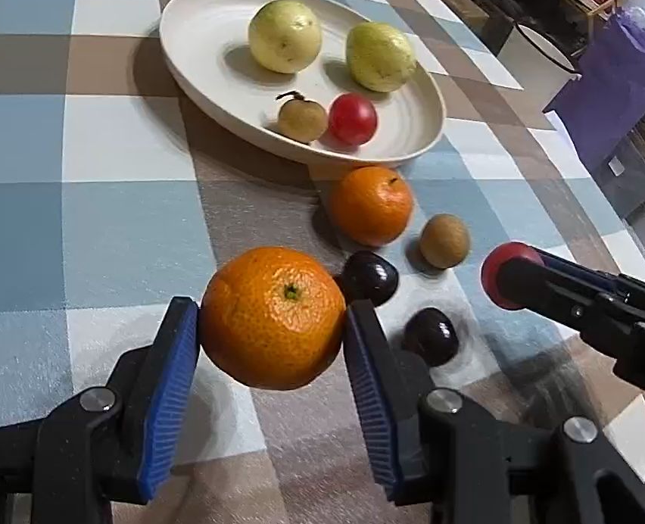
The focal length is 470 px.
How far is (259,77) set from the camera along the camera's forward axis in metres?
0.283

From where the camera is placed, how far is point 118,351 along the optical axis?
0.164 metres

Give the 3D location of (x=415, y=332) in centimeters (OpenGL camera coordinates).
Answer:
(4.1, -3.2, -20.4)

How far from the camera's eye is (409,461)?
76 millimetres

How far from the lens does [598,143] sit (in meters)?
1.326

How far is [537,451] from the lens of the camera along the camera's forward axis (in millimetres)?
75

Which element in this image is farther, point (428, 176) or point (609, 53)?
point (609, 53)

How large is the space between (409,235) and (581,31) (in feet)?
5.443

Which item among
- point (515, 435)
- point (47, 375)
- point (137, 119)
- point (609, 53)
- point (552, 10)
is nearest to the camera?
point (515, 435)

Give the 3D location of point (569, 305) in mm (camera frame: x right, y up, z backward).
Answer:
(100, -21, -170)

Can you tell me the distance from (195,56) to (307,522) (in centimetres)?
26.6

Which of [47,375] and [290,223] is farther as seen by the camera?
[290,223]

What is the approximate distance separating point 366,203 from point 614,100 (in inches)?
55.79

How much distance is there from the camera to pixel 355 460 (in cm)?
17.9

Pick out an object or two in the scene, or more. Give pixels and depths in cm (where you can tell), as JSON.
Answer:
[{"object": "small brown fruit", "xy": [301, 116], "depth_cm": 24.4}, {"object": "cream oval plate", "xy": [209, 88]}, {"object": "red tomato", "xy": [353, 119], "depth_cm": 25.9}]

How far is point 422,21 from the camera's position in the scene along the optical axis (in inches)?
18.57

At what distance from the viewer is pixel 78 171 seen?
0.197 m

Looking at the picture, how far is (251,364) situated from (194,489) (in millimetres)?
71
